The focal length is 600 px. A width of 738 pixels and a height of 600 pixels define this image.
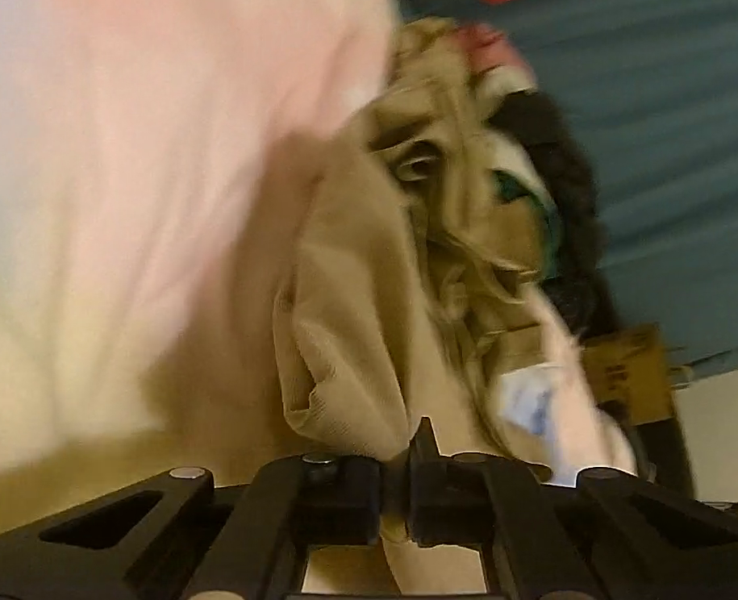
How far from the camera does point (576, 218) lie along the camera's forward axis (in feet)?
3.90

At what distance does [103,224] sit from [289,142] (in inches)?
4.78

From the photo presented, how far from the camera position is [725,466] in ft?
5.31

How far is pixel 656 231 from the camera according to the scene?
1563 mm

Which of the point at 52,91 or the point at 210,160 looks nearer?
the point at 52,91

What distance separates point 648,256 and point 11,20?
174.5 cm

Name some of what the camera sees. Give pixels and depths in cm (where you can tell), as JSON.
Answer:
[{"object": "cardboard box", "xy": [631, 379], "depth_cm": 160.1}, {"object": "beige garment", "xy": [357, 306]}]

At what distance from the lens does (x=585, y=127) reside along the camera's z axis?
1449 mm

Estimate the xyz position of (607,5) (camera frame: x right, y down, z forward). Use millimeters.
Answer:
(576, -717, 1251)

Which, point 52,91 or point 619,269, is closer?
point 52,91

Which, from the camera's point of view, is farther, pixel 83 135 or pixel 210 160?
pixel 210 160

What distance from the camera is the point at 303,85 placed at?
11.19 inches

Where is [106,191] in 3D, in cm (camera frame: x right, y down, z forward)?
(-7.5, -3.0, 15.7)

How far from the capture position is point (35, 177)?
135mm

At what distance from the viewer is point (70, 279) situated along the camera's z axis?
0.460ft

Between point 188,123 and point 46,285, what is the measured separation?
0.288 feet

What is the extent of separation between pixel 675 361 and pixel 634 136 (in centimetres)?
83.1

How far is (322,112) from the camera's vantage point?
0.29 m
